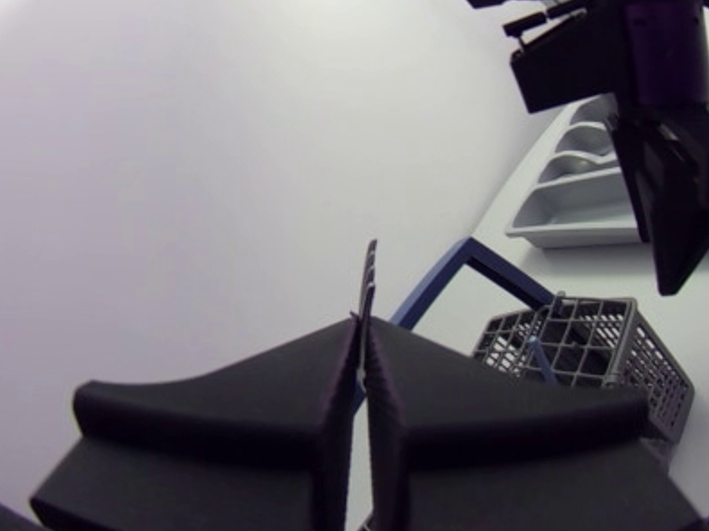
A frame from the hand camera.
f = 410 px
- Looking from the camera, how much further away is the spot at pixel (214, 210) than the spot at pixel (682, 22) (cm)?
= 64
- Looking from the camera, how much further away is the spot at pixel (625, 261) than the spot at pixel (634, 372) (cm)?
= 17
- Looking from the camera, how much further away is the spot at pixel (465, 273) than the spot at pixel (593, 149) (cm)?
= 18
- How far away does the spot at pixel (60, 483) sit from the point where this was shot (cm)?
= 3
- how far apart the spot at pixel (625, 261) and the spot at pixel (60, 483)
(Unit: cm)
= 47
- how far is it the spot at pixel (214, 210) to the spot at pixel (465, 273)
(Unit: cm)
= 49
